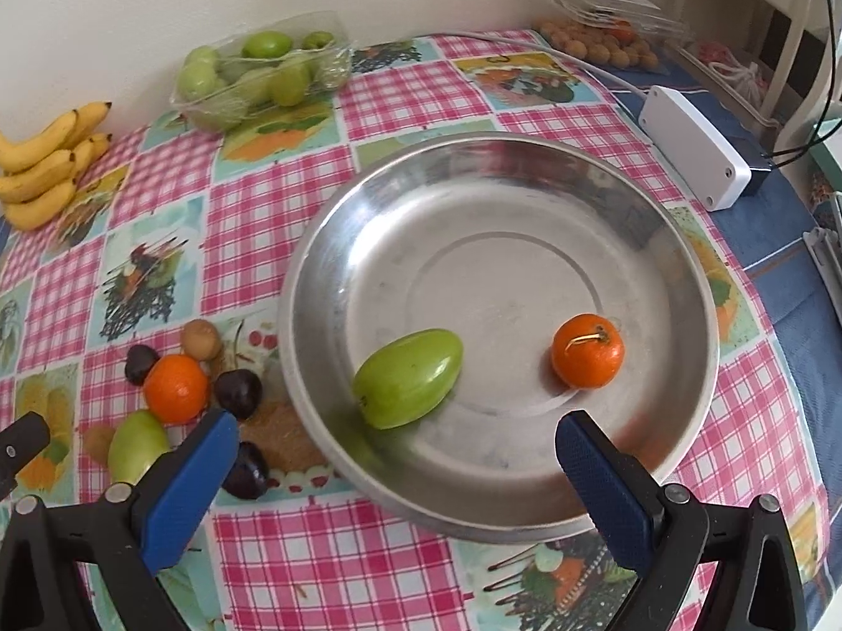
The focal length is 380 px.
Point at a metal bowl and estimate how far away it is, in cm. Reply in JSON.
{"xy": [492, 238], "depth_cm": 23.2}
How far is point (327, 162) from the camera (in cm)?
28.4
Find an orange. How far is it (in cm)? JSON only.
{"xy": [585, 350], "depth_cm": 15.8}
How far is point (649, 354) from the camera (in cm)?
18.0
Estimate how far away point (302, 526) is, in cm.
16.5
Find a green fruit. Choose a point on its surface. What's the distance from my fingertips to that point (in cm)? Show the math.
Where the fingertips would meet: pixel (396, 404), depth ≈ 12.9 cm
Green fruit: pixel (405, 378), depth ≈ 16.3 cm
Ahead = object depth − fingertip depth = 16.3 − 12.9 = 3.4 cm
Right of the fingertips ≈ 0.4 cm
Down from the fingertips ≈ -0.2 cm
Distance = √(ahead² + right² + down²) = √(3.4² + 0.4² + (-0.2)²) = 3.4 cm
